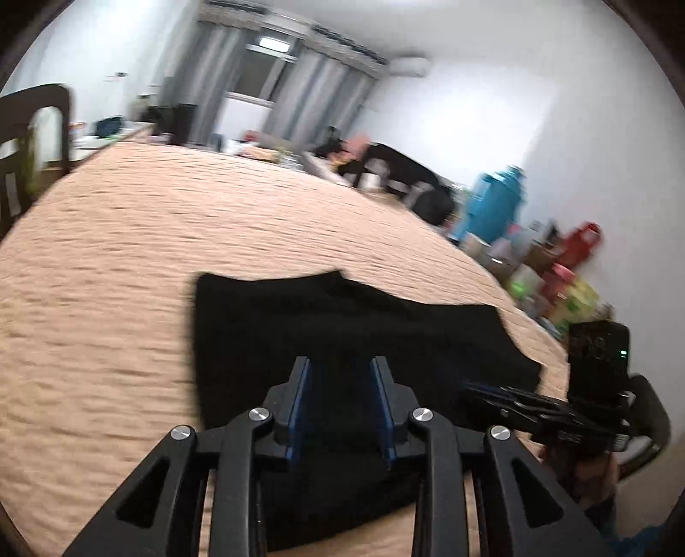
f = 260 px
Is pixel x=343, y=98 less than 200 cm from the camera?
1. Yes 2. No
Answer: 2
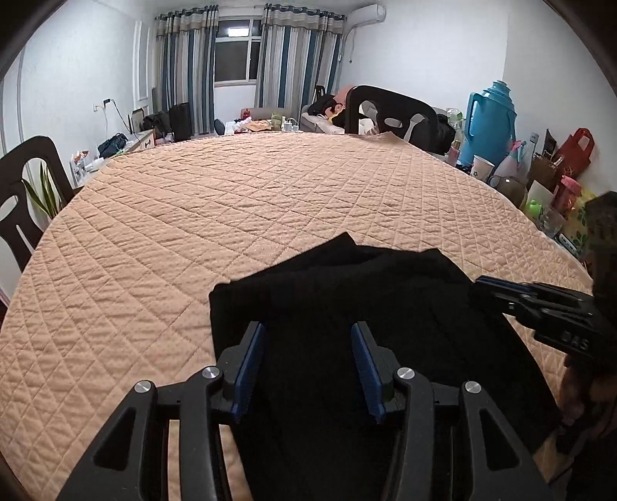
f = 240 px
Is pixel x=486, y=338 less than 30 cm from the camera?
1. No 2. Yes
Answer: 2
